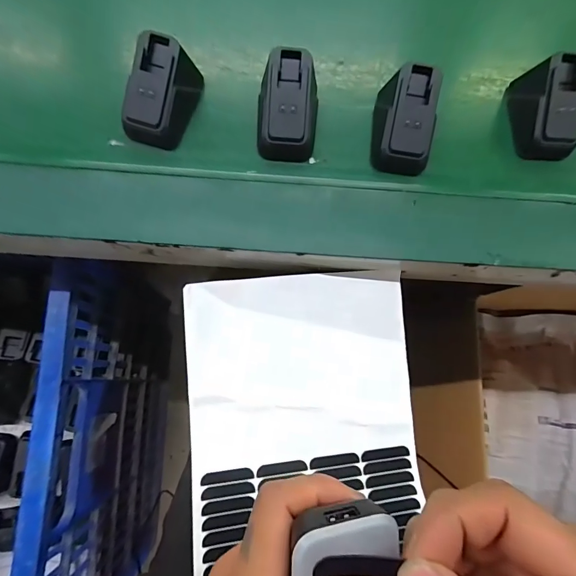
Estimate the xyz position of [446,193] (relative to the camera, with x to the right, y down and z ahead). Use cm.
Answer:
(11.7, -7.0, 28.0)

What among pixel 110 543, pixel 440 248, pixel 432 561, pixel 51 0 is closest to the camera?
pixel 432 561

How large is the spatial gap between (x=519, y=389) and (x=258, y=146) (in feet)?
1.985

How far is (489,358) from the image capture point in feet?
2.191

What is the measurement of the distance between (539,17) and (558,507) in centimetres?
140.9

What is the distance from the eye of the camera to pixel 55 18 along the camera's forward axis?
2.828 feet

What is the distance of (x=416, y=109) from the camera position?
264 millimetres

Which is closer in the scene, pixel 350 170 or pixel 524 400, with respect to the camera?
pixel 350 170

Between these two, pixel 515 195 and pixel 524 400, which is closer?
pixel 515 195

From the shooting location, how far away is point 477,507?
131mm

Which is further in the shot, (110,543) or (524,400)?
(524,400)

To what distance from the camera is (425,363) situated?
62.8 cm

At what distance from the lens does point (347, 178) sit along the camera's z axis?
0.289 metres

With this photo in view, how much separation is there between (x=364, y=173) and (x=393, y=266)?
0.246ft

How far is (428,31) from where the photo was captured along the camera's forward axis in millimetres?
1582

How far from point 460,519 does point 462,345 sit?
52.4 centimetres

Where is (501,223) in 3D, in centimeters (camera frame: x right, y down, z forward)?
(15.7, -4.7, 27.8)

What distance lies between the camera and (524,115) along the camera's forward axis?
28.9 cm

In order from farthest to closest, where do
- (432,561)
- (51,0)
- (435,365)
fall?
(51,0) > (435,365) > (432,561)

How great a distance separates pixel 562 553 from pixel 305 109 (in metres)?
0.266

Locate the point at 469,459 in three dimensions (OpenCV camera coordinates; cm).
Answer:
(27.1, 25.5, 56.4)

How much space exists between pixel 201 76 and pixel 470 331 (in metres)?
0.527

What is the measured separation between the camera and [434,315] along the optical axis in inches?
24.85
